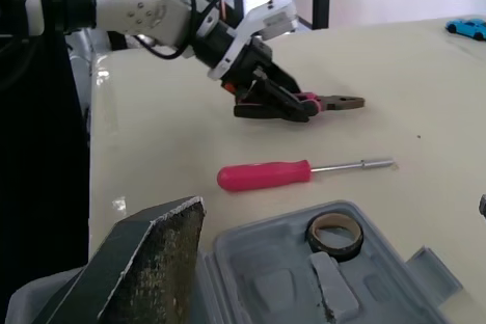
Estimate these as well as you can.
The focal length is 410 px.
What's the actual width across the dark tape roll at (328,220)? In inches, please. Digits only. 1.7
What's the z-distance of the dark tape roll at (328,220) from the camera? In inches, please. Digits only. 12.8
